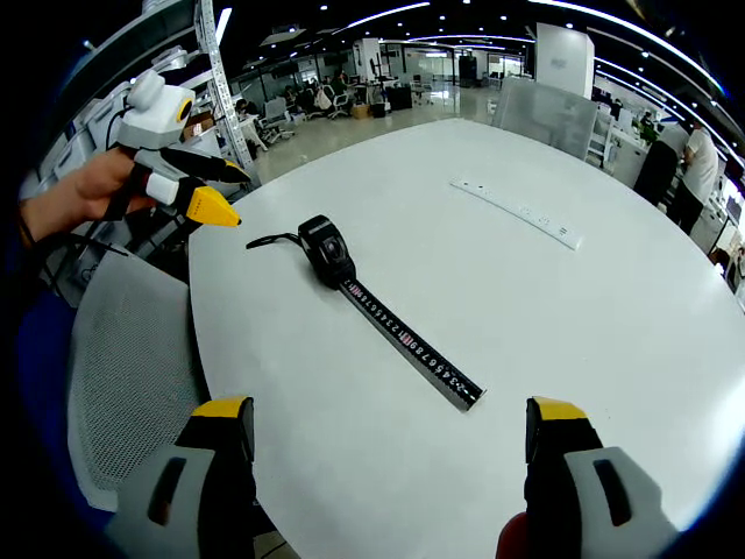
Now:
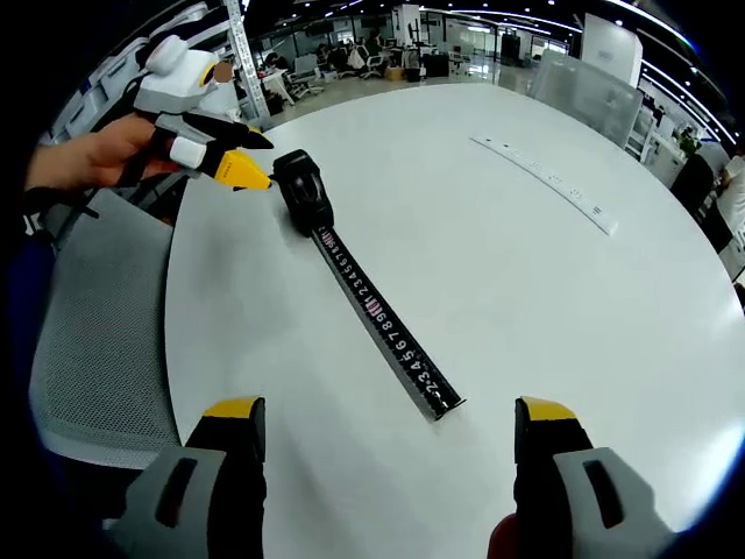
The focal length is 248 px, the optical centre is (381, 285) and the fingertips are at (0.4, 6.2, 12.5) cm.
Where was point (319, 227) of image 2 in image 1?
[345, 281]
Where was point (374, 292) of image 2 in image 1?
[404, 328]
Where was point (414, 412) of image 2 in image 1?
[450, 408]
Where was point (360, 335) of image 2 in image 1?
[399, 361]
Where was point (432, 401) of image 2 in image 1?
[463, 396]
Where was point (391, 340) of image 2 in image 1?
[425, 360]
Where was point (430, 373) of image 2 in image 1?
[457, 377]
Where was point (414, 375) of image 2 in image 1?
[447, 381]
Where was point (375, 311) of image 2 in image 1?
[408, 341]
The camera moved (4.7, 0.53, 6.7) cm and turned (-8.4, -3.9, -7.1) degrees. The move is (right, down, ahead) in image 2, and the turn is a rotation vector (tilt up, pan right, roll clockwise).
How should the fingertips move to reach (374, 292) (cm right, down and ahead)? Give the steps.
Match in image 1: (404, 328)
Lens distortion: small
With the camera's turn undone = (404, 328) rotated by (8.4, 3.9, 7.1) degrees = (417, 295)
Shift in x = 417 - 374 = 43 px
Pixels from centre = 417 - 381 = 36 px
Depth = (focal length × move right - pixels from centre × move ahead) / shift = (248 × 4.7 - 36 × 6.7) / 43 = (1165.6 - 241.2) / 43 = 924.4 / 43 = 21.5 cm
Right of the camera = (x - centre x) × depth / focal length = (374 - 381) × 21.5 / 248 = -0.6 cm
Down from the camera = (y - centre y) × depth / focal length = (292 - 285) × 21.5 / 248 = 0.6 cm
From the fingertips = (right, down, depth) - fingertips = (-0.6, 0.6, 21.5) - (0.4, 6.2, 12.5) = (-1.0, -5.6, 9.0) cm
Between the fingers? no
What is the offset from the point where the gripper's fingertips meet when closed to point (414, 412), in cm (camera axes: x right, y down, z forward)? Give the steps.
Match in image 1: (450, 408)
Lens distortion: too large to triangulate
Depth by eye ≈ 16.6 cm
Right of the camera ≈ 2.5 cm
Down from the camera ≈ 9.4 cm
From the fingertips = (right, down, depth) - fingertips = (2.5, 9.4, 16.6) - (0.4, 6.2, 12.5) = (2.1, 3.2, 4.1) cm
Between the fingers? no
